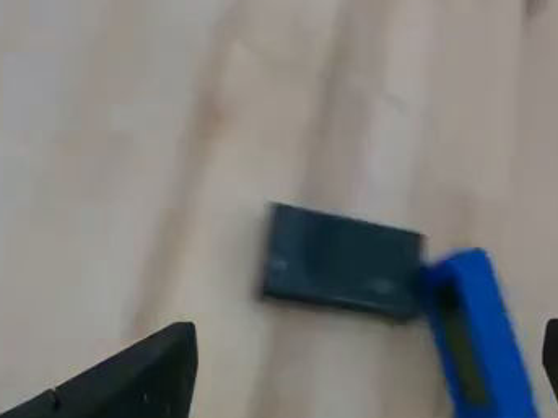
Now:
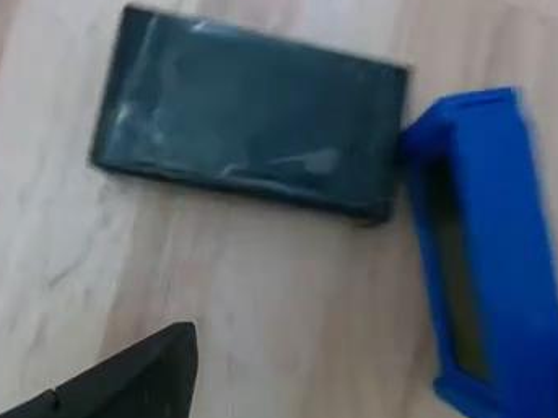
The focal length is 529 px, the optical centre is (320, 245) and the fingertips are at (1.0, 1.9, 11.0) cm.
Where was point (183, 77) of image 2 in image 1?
[308, 243]
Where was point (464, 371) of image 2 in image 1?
[470, 401]
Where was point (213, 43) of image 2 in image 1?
[325, 224]
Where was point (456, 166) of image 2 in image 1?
[459, 287]
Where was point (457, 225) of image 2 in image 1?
[460, 320]
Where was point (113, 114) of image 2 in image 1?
[272, 264]
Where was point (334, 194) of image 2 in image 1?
[391, 305]
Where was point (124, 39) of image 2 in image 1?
[277, 223]
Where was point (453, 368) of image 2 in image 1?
[459, 403]
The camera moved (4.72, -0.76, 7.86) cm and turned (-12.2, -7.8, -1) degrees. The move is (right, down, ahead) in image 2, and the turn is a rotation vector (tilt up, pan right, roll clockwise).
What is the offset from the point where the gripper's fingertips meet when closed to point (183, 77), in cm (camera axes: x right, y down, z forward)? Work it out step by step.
Match in image 1: (308, 243)
Lens distortion: small
With the camera's turn undone = (308, 243) rotated by (12.2, 7.8, 1) degrees = (382, 128)
Shift in x = 382 − 183 = 199 px
Pixels from centre = 382 − 320 = 62 px
Depth = (focal length × move right − pixels from centre × move ahead) / shift = (529 × 4.72 − 62 × 7.86) / 199 = (2496.88 − 487.32) / 199 = 2009.56 / 199 = 10.1 cm
Right of the camera = (x − centre x) × depth / focal length = (183 − 320) × 10.1 / 529 = -2.6 cm
Down from the camera = (y − centre y) × depth / focal length = (77 − 245) × 10.1 / 529 = -3.2 cm
From the fingertips = (right, down, depth) − fingertips = (-2.6, -3.2, 10.1) − (1.0, 1.9, 11.0) = (-3.6, -5.1, -0.9) cm
Would the fingertips close on that exact spot? no
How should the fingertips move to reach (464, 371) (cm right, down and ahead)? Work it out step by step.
Match in image 1: (470, 401)
Lens distortion: small
With the camera's turn undone = (470, 401) rotated by (12.2, 7.8, 1) degrees = (542, 292)
Shift in y = 292 − 371 = -79 px
Pixels from centre = 292 − 245 = 47 px
Depth = (focal length × move down − pixels from centre × move ahead) / shift = (529 × (-0.76) − 47 × 7.86) / (-79) = (-402.04 − 369.42) / (-79) = -771.46 / (-79) = 9.8 cm
Right of the camera = (x − centre x) × depth / focal length = (464 − 320) × 9.8 / 529 = 2.7 cm
Down from the camera = (y − centre y) × depth / focal length = (371 − 245) × 9.8 / 529 = 2.3 cm
From the fingertips = (right, down, depth) − fingertips = (2.7, 2.3, 9.8) − (1.0, 1.9, 11.0) = (1.7, 0.4, -1.2) cm
Would the fingertips close on that exact spot? yes
